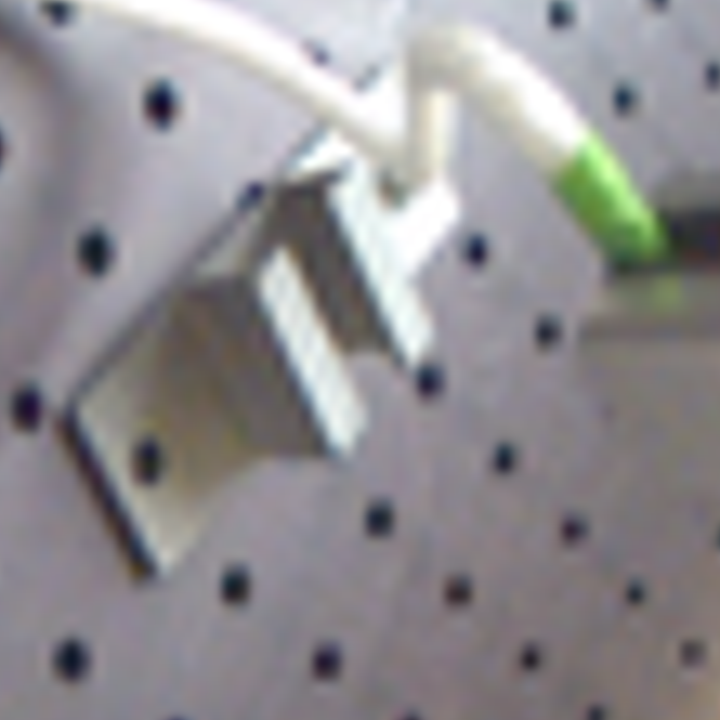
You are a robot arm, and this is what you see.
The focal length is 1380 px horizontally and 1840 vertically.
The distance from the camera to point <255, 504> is 25.7 cm.
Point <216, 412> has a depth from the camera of 24.8 cm.
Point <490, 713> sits 29.1 cm from the camera.
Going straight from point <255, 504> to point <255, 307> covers 3.8 cm.
